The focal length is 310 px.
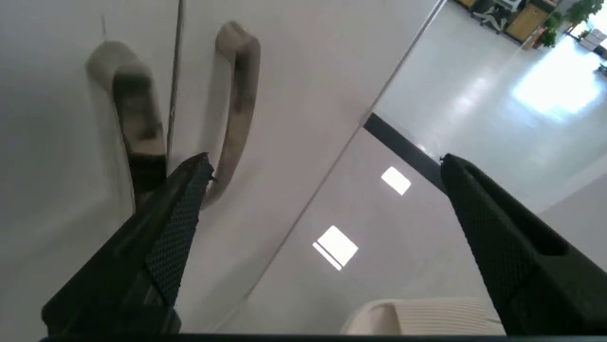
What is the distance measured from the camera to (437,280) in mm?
1098

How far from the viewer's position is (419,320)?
243 millimetres

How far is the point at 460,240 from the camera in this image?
1271 mm

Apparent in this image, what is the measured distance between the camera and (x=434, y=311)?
0.816ft

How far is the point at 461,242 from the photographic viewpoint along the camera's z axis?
1269 mm

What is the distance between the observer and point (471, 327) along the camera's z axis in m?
0.24

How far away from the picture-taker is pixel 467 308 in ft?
0.82
